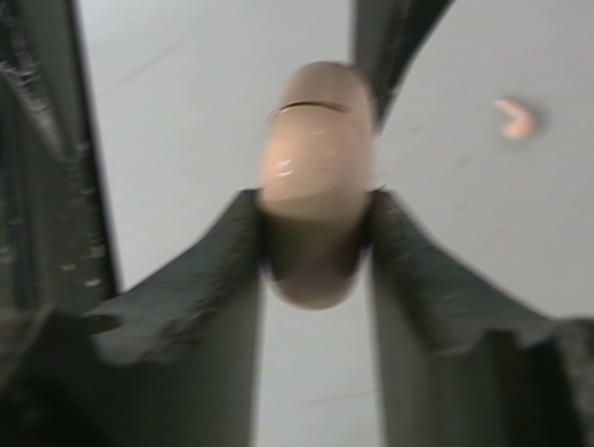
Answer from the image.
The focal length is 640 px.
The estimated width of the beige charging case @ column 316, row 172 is 2.2 cm.
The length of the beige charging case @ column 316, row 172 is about 5.4 cm.
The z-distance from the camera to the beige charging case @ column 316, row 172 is 12.2 cm.
